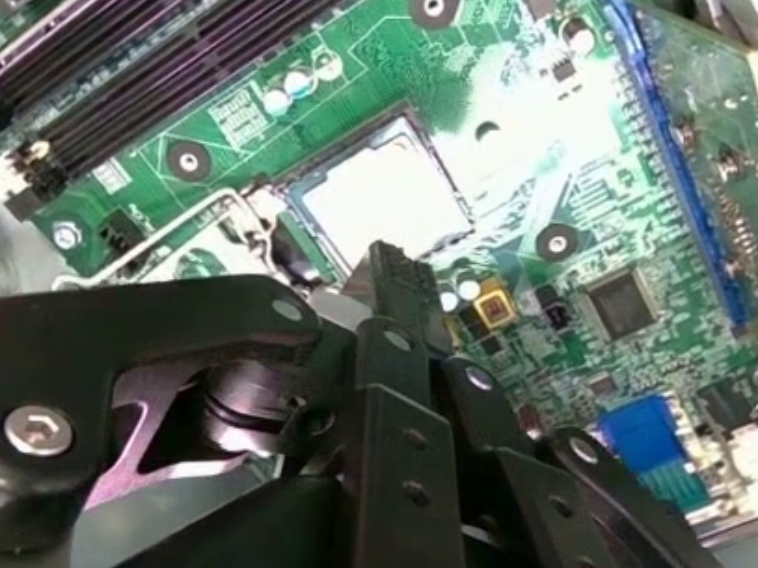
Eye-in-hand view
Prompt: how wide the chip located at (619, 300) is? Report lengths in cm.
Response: 1.5 centimeters

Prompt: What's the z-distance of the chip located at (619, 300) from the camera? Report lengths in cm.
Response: 22.0 centimeters

